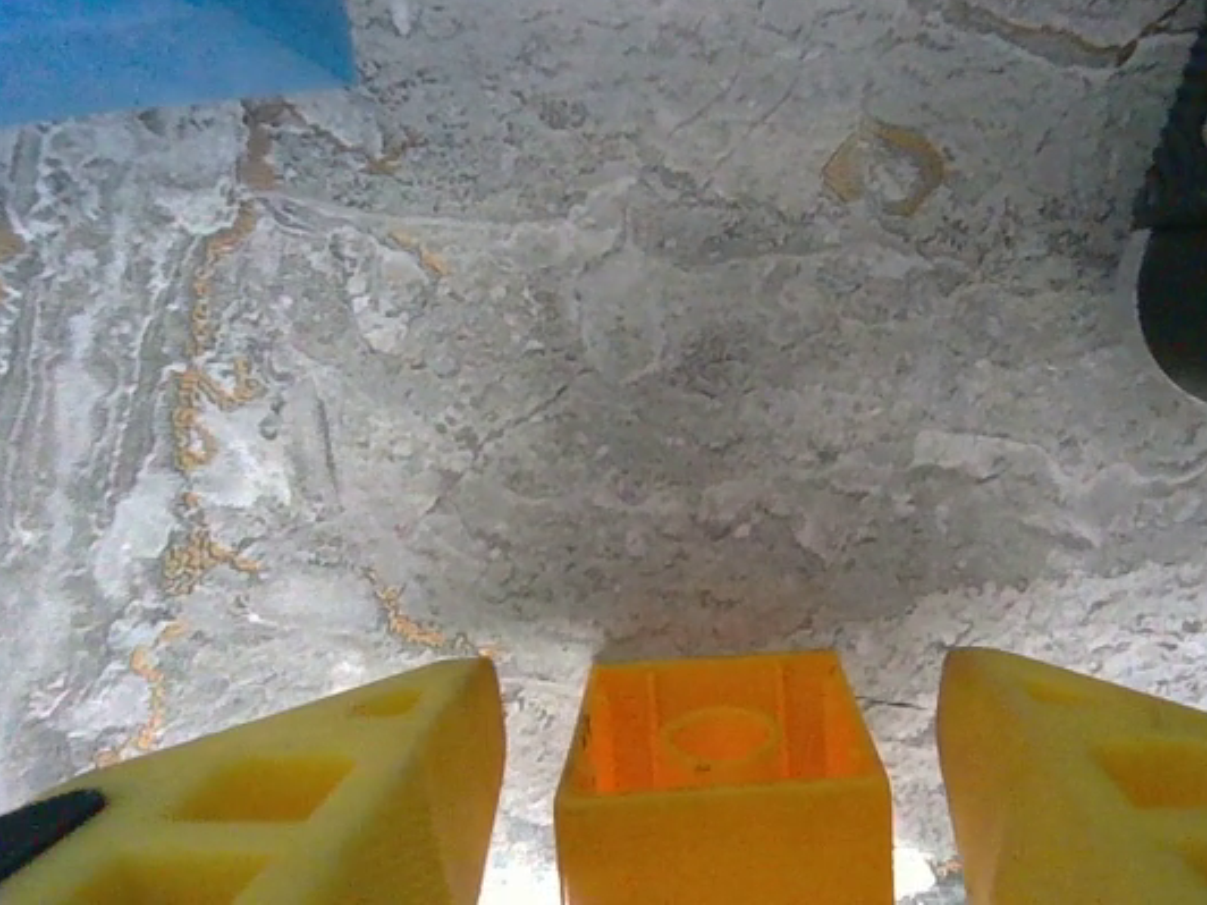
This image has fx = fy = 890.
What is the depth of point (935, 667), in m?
0.113
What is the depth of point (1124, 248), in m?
0.110
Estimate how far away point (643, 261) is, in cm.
10.9
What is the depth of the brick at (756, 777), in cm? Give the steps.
Real size ≈ 3.1 cm
Edge pixels: (563, 777), (885, 777)
Size in pixels = 885 − 563 = 322 px
Depth = focal length × real size ÷ size in pixels = 890 × 3.1 ÷ 322 = 8.6 cm
